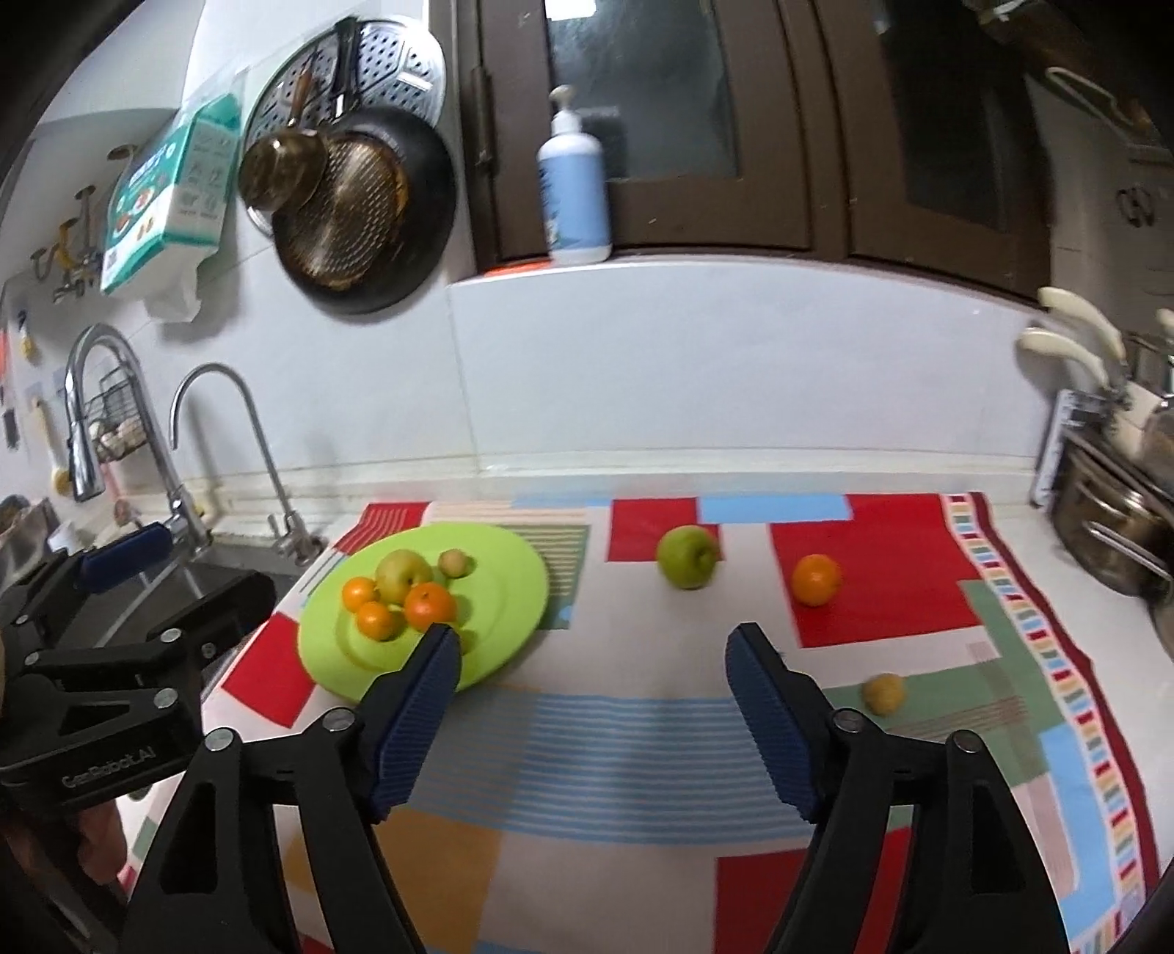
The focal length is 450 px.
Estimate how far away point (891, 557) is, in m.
0.350
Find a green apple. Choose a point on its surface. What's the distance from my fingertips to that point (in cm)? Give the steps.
Where the fingertips would meet: pixel (597, 629), depth ~ 12.9 cm
Green apple: pixel (688, 556), depth ~ 34.1 cm
Forward = object depth - fingertip depth = 34.1 - 12.9 = 21.2 cm
Right of the fingertips ~ 7.2 cm
Down from the fingertips ~ 0.3 cm
Distance = sqrt(forward**2 + right**2 + down**2) = sqrt(21.2**2 + 7.2**2 + 0.3**2) = 22.4 cm
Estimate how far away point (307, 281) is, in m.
0.358
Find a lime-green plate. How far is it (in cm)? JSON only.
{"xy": [507, 580], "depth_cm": 37.0}
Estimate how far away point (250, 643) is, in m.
0.297
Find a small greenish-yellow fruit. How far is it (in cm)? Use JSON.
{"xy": [883, 692], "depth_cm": 22.2}
